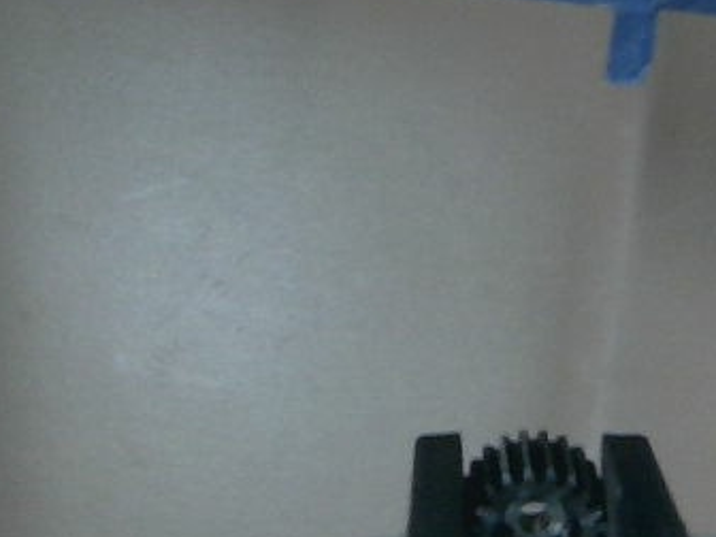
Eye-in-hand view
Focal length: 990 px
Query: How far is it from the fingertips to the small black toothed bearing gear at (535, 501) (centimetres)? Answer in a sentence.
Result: The separation between the fingertips and the small black toothed bearing gear at (535, 501) measures 1.7 cm.
